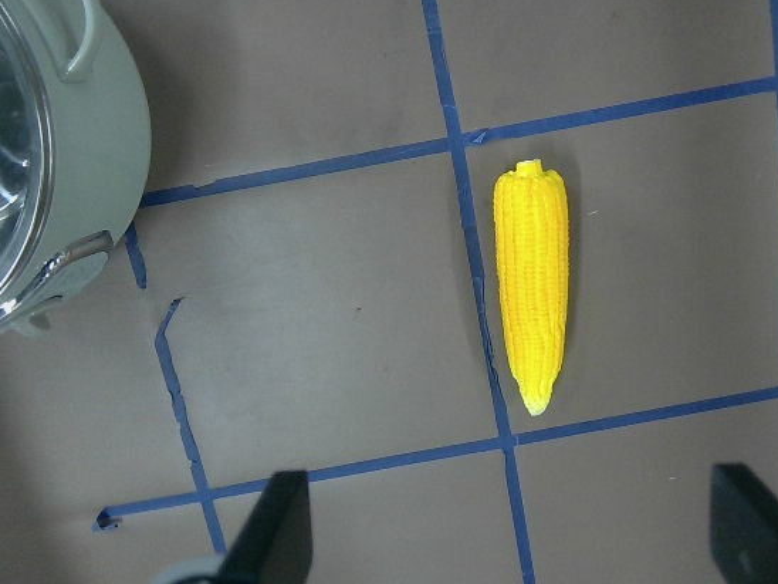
claw alignment to the cob at <531, 199> = 0.04m right, 0.06m up
the cob at <531, 199> approach depth from the fingertips = 0.29m
